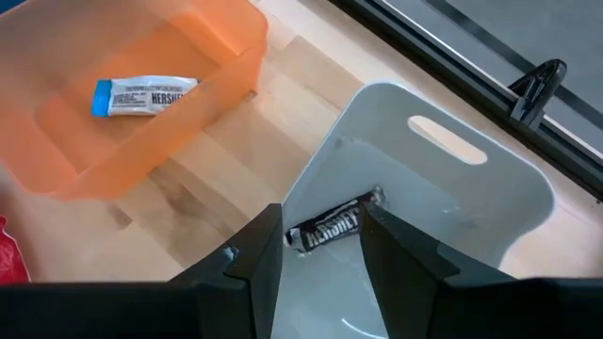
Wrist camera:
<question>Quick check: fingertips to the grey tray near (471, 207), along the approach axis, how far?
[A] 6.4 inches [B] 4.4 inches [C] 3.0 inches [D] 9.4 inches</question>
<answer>B</answer>
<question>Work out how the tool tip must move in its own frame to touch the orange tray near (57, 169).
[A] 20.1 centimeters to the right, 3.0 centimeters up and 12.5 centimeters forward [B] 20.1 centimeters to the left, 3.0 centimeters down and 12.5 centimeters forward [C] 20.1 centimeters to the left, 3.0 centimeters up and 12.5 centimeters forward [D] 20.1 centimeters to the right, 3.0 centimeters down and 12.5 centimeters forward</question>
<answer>B</answer>
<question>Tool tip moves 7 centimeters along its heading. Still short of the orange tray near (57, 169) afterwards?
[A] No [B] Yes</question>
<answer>B</answer>
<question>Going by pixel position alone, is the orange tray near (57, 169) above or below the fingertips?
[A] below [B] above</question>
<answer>B</answer>
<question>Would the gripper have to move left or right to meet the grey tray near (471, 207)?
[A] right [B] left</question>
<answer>A</answer>
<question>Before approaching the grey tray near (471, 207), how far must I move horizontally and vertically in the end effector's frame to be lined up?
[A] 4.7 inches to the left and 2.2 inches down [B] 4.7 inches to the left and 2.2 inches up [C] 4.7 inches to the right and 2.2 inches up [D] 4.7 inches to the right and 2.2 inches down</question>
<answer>D</answer>
